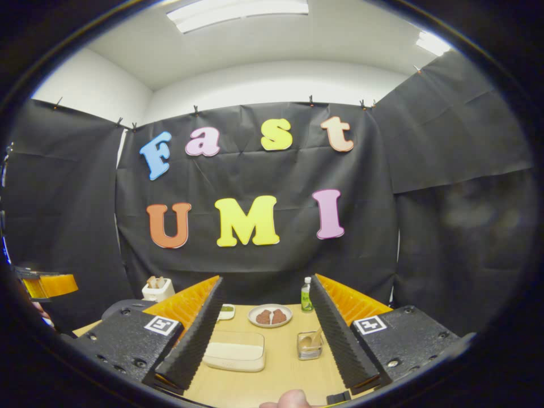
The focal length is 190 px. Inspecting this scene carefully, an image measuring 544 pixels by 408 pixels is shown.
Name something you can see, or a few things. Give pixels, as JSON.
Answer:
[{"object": "rice box", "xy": [234, 351]}, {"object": "green bottle", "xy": [306, 295]}, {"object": "clear chopstick holder", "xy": [309, 345]}]

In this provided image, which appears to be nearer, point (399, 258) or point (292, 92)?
point (399, 258)

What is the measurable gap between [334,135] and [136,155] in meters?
1.449

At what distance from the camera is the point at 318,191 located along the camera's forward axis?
1054 mm

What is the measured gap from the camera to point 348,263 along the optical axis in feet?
3.182

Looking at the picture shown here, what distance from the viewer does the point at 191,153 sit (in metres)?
1.058

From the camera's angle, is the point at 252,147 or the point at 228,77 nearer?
the point at 252,147

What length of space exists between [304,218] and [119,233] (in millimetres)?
1263

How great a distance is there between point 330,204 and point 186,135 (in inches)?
42.88

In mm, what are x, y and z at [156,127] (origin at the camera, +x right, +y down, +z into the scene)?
(-870, -671, 1060)

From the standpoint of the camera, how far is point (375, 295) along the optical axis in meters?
0.889

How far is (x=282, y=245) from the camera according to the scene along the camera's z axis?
3.297 feet

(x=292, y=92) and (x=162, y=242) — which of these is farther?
(x=292, y=92)

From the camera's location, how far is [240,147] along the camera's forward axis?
1.090 m

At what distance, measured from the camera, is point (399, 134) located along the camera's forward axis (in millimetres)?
894

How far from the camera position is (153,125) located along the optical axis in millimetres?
1061

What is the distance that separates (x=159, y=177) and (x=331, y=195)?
3.631 feet

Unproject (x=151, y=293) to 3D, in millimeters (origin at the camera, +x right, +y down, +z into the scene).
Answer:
(-548, 465, 591)
